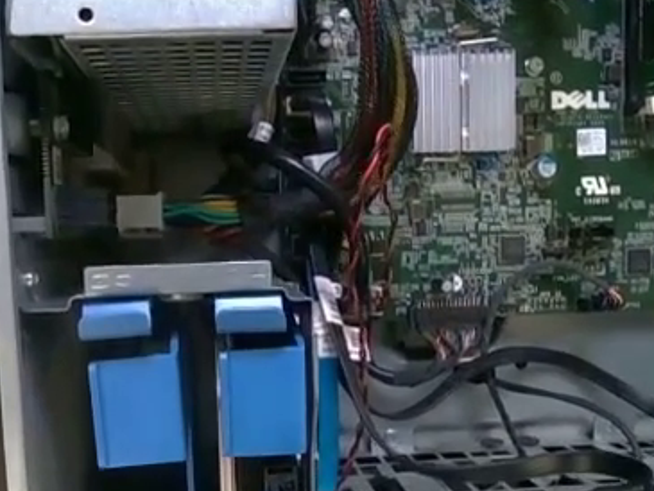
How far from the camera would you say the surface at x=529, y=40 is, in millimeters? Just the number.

321

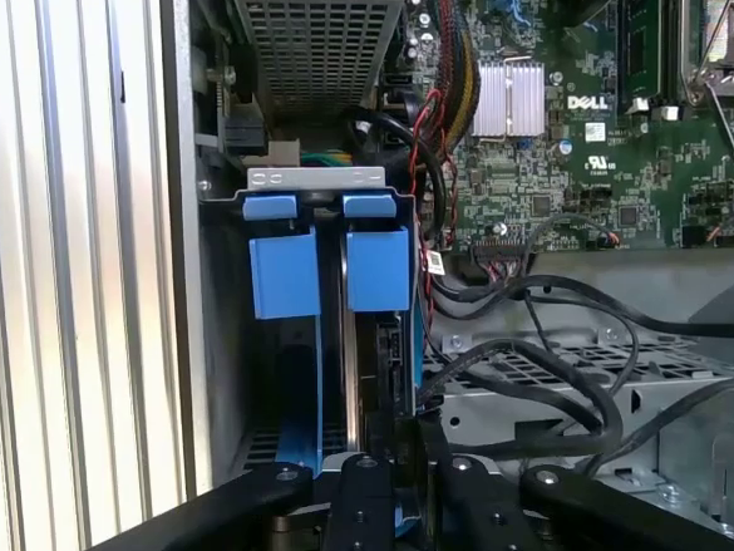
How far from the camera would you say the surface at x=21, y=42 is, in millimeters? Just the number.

288

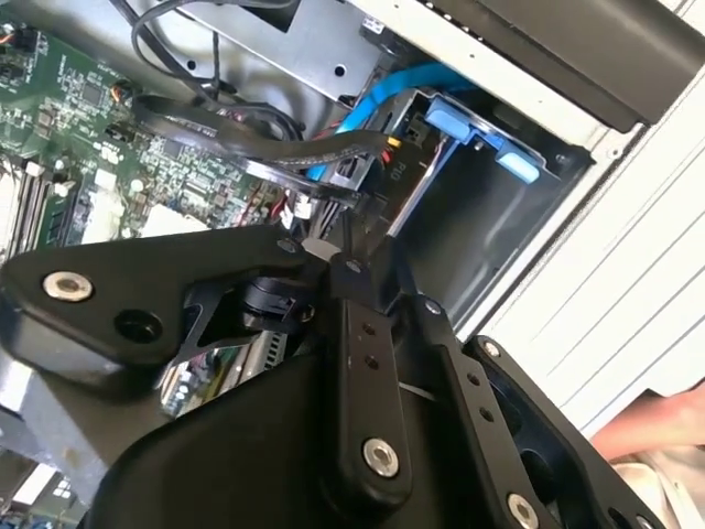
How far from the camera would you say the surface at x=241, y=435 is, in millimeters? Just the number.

67

